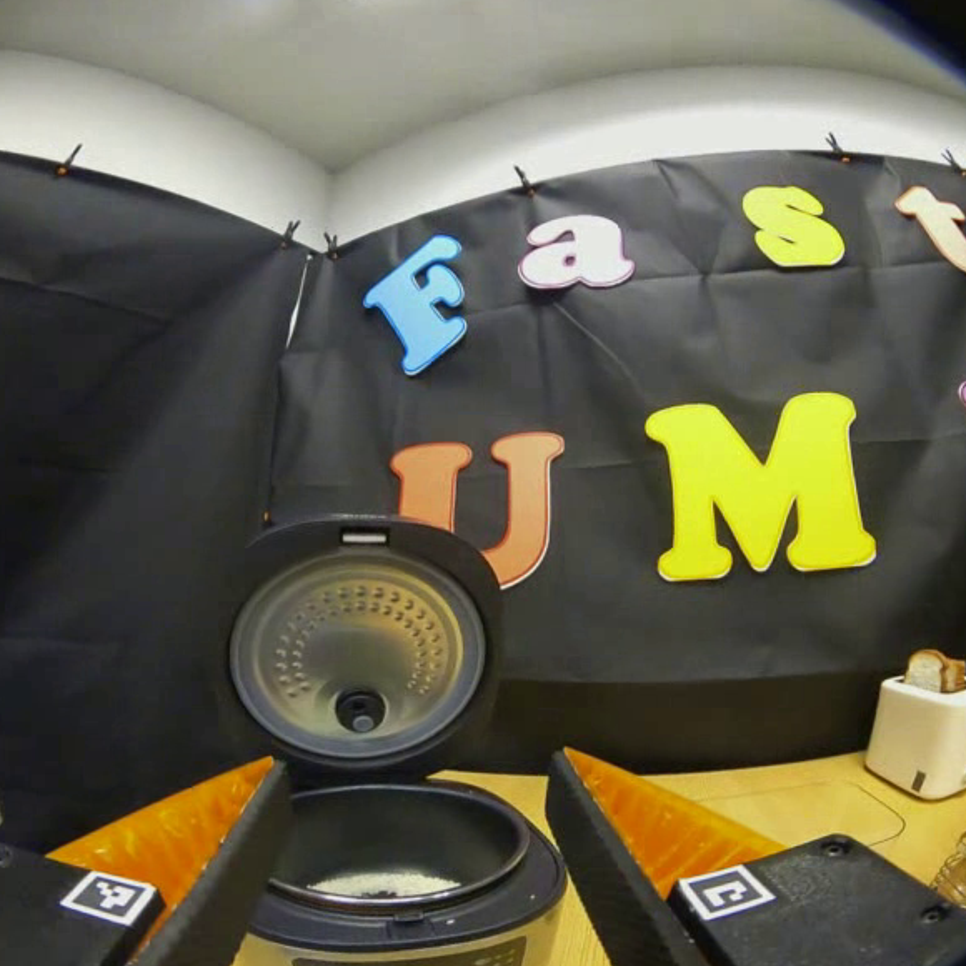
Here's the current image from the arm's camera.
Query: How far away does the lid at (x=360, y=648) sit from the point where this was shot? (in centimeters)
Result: 36.9 centimeters
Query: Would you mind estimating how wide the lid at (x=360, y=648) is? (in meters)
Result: 0.193 meters
